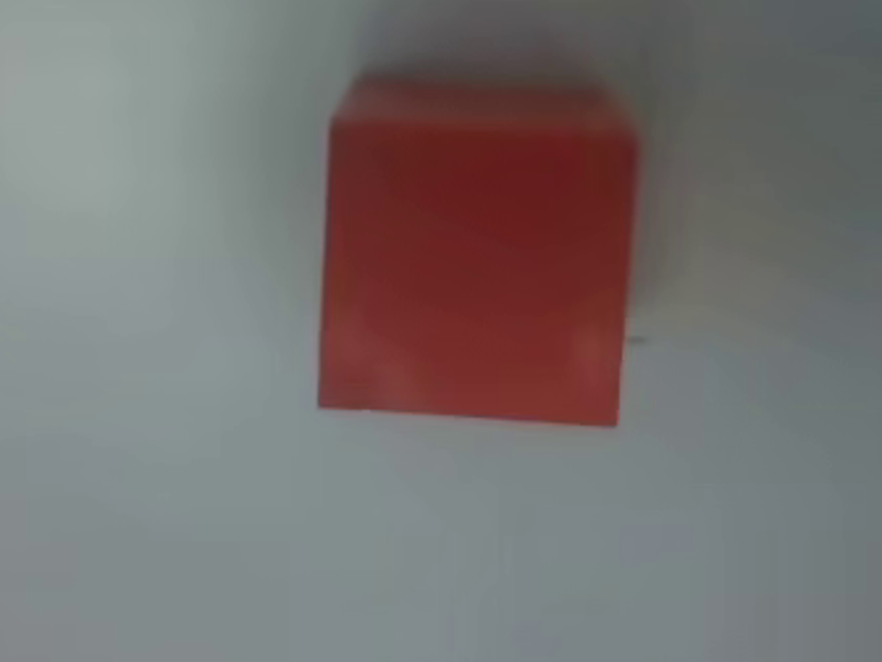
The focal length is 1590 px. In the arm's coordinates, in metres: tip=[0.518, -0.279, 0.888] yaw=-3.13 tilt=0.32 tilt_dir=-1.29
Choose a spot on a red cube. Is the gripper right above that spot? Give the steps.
Red cube: pixel (476, 287)
Going straight down, the gripper lands at: (421, 352)
Offset right in the picture ≈ 0.007 m
Offset up in the picture ≈ 0.009 m
Picture right, in the arm's axes = (cos(yaw), sin(yaw)) = (cos(-3.13), sin(-3.13)) = (-1.000, -0.012)
Picture up, in the arm's axes = (-sin(yaw), cos(yaw)) = (0.012, -1.000)
Move = offset right × picture right + offset up × picture up = 0.007 × (-1.000, -0.012) + 0.009 × (0.012, -1.000) = (-0.007, -0.009) m
New position = tip + move = (0.518, -0.279) + (-0.007, -0.009) = (0.511, -0.288) m
Length of the move = √((-0.007)² + (-0.009)²) = 0.011 m
Lined up (within 0.02 m)? 0.011 < 0.02, so yes
